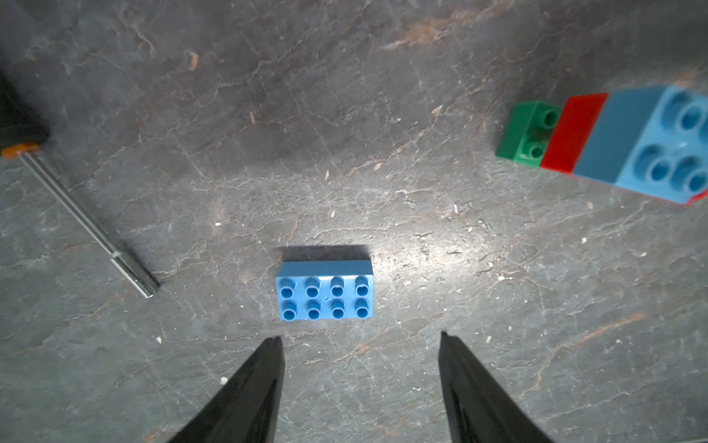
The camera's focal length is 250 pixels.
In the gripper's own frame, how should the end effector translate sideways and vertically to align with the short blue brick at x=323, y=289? Left: 23 mm, down: 26 mm
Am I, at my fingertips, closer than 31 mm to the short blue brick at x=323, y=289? No
